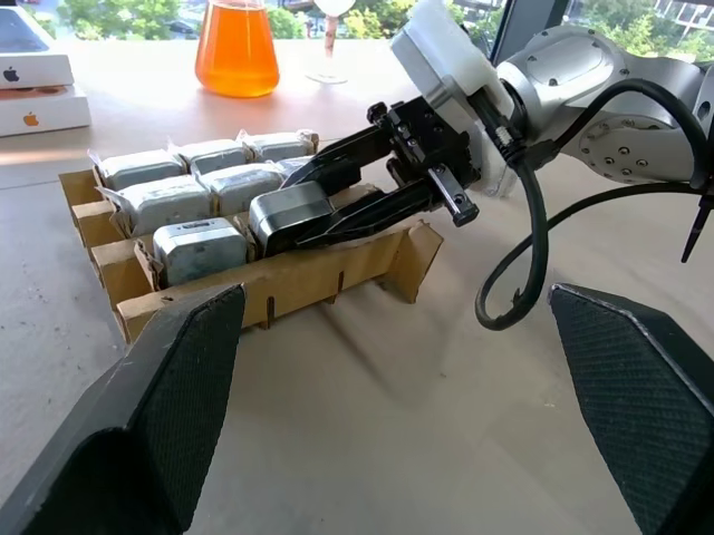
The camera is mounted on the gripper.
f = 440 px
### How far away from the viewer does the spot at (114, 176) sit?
I'd estimate 23.2 centimeters.

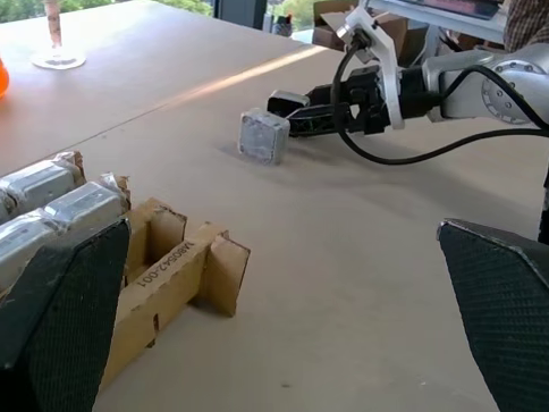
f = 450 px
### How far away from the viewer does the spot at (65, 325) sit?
I'd estimate 6.6 centimeters.

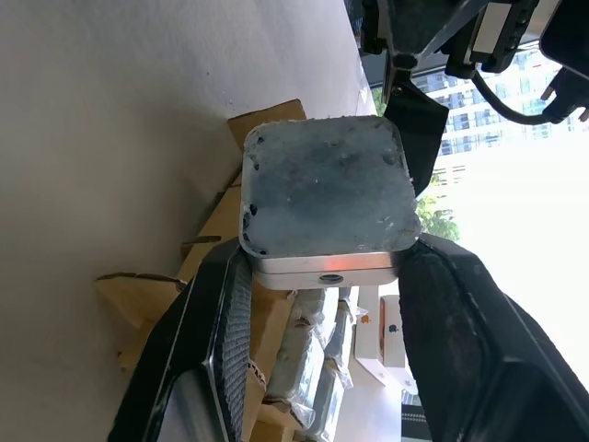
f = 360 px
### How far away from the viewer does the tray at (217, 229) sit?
I'd estimate 17.1 centimeters.

